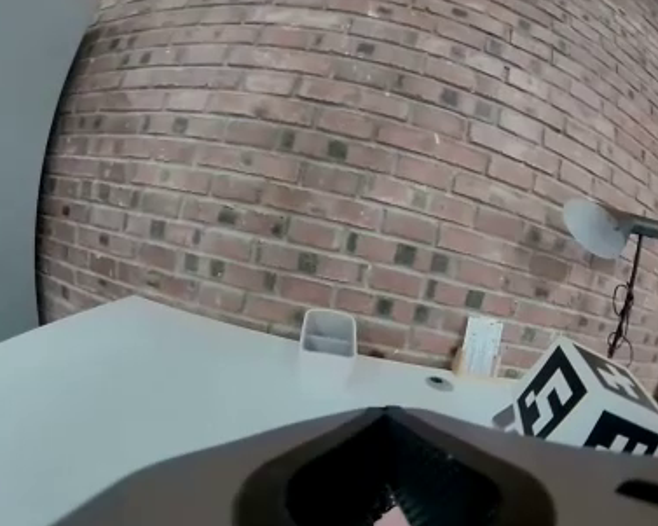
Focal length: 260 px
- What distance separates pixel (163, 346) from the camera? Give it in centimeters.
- Its depth is about 42 centimeters.
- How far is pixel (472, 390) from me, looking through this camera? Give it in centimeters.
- It's roughly 45 centimeters from the lens.
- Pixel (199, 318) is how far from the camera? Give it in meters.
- The depth is 0.57 meters.
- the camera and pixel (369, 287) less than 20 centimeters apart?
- Nope
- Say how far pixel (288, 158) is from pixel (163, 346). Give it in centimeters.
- Roughly 42 centimeters.
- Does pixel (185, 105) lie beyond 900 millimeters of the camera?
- Nope
